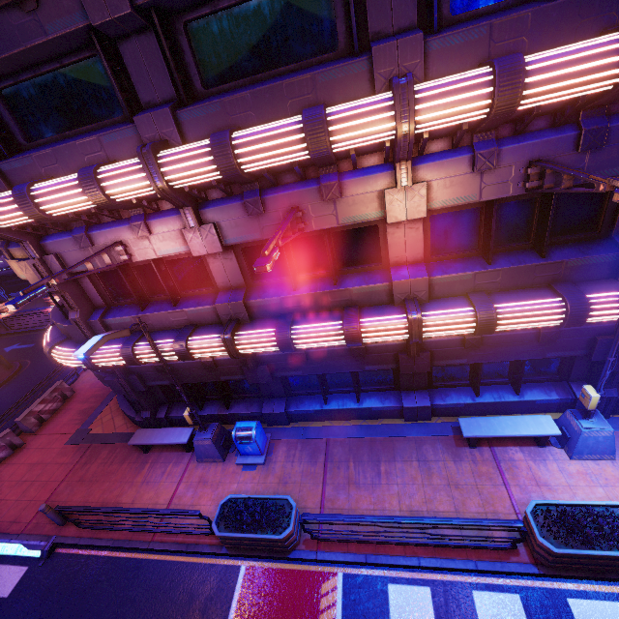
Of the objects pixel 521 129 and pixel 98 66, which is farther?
pixel 98 66

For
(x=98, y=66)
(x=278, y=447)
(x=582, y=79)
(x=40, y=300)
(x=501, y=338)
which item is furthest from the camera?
(x=40, y=300)

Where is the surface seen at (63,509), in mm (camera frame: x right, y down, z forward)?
(-7295, 5919, 9172)

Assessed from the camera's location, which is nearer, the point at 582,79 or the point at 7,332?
the point at 582,79

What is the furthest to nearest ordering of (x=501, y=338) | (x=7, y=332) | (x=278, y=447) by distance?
1. (x=7, y=332)
2. (x=278, y=447)
3. (x=501, y=338)

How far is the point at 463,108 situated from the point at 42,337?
30.2m

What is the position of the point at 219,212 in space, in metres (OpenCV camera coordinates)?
(-2.21, -2.38, 7.57)

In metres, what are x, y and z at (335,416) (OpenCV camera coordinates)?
(0.92, 3.84, 11.12)

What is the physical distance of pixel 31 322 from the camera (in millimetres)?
26406

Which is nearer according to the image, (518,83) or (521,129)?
(518,83)

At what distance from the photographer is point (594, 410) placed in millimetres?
8078

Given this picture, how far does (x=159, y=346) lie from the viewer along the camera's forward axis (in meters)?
9.23

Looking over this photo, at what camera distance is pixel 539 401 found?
9.56m

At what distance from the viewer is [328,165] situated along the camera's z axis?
6.77 meters

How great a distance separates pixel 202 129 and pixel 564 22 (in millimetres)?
6729

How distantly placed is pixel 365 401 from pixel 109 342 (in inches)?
342

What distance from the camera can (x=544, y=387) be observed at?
31.8ft

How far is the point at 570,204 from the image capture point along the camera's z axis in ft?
23.5

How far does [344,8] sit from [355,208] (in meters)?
3.56

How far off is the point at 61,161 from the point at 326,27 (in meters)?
6.69

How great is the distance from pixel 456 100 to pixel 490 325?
4.76m

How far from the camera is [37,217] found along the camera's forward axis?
7.32 meters

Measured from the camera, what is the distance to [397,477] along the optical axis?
911 centimetres
